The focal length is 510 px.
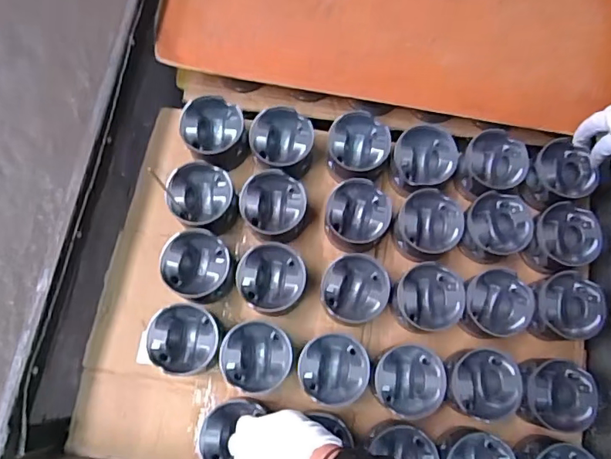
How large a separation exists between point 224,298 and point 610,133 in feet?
1.716

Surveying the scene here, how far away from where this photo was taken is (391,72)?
72.0 centimetres

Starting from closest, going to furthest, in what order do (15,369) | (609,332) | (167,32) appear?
(15,369)
(609,332)
(167,32)

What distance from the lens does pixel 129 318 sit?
71.4 cm

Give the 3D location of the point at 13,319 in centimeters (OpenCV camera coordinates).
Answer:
(-70.5, 21.8, 126.5)

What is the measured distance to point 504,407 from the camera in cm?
62.5

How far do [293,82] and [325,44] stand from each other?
7.6 centimetres

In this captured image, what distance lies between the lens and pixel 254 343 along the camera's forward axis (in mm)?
670

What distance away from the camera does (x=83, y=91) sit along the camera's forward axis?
1.400 meters

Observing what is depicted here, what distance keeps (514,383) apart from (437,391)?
0.327 ft

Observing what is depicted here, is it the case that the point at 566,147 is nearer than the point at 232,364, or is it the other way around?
the point at 232,364

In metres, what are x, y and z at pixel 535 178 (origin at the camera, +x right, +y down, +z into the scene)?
(0.324, -0.071, 0.697)

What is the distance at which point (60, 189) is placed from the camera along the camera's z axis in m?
1.344

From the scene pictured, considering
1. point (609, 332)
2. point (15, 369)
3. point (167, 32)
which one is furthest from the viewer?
point (167, 32)

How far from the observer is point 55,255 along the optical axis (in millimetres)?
615

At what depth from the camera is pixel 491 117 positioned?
70.1 centimetres

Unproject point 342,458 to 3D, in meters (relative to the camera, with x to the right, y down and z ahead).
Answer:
(0.036, 0.220, 0.486)

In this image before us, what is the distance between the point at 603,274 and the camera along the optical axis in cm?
68.9

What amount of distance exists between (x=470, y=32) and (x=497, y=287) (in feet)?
1.230

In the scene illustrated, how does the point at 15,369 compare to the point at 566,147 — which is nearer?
the point at 15,369

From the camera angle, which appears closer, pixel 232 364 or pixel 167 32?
pixel 232 364

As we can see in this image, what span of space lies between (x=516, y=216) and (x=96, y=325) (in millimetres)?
590

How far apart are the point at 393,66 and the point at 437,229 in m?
0.242
